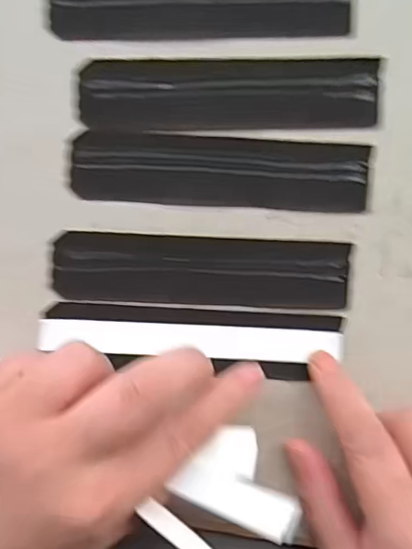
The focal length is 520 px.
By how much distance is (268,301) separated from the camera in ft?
0.822

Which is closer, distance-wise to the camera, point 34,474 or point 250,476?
point 34,474

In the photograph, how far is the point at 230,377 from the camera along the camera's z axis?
0.705 feet

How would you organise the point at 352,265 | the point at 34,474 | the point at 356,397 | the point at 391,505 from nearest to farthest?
1. the point at 34,474
2. the point at 391,505
3. the point at 356,397
4. the point at 352,265

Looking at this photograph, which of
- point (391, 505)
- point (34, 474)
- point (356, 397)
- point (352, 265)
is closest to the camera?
point (34, 474)

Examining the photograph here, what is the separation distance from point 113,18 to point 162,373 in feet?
0.558

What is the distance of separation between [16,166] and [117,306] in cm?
8.1

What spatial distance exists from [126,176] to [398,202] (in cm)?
12.8

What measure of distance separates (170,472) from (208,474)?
0.062 ft

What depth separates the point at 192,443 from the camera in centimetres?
19.8

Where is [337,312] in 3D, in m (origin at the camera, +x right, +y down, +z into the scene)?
(0.062, 0.018, 0.249)

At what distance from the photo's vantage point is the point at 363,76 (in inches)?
9.98

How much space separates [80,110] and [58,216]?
0.051 m

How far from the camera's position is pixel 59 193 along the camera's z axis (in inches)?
9.54

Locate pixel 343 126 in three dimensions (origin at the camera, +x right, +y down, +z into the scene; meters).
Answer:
(0.064, -0.069, 0.254)

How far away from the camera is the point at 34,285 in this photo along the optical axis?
0.789 feet

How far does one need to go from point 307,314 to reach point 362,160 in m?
0.076

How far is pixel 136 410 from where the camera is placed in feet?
0.578

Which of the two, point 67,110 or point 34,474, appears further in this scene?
point 67,110

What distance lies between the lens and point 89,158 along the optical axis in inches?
9.66

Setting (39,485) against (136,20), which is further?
(136,20)

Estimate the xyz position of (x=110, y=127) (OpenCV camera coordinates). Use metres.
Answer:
(-0.045, -0.069, 0.248)

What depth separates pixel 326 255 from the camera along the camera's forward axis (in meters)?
0.249
